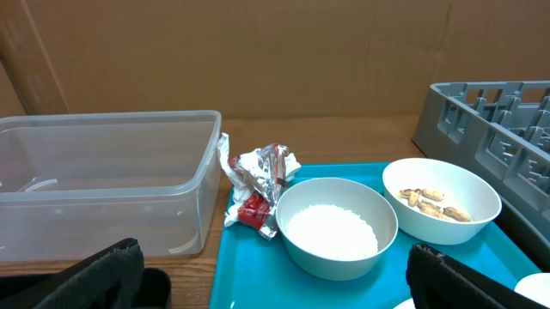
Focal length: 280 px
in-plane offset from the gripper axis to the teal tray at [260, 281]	left 0.5 inches, down 6.2 inches
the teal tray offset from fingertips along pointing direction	4.6 inches
